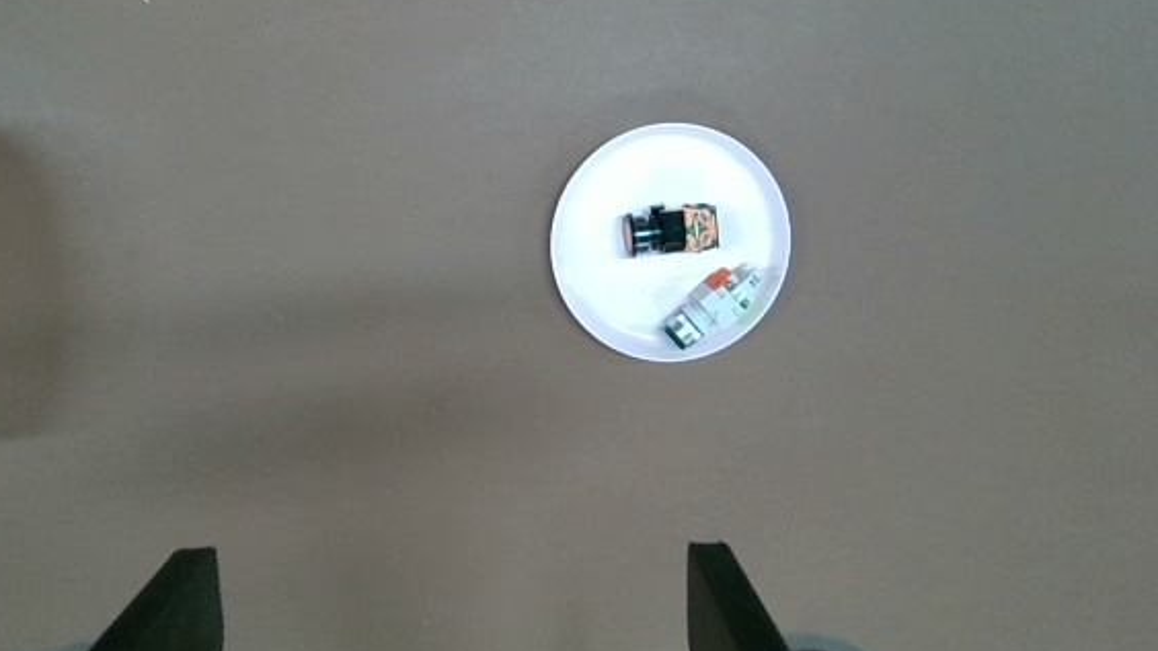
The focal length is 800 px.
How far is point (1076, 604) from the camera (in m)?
0.675
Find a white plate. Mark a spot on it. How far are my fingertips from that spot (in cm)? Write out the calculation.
Where the fingertips would meet: at (453, 559), depth ≈ 16.4 cm
White plate: at (621, 296), depth ≈ 63.1 cm
Ahead = object depth − fingertip depth = 63.1 − 16.4 = 46.7 cm
Right of the fingertips ≈ 10.2 cm
Down from the fingertips ≈ -3.9 cm
Straight-line distance = √(ahead² + right² + down²) = √(46.7² + 10.2² + (-3.9)²) = 48.0 cm
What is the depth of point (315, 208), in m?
0.627
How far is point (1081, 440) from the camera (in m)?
0.654
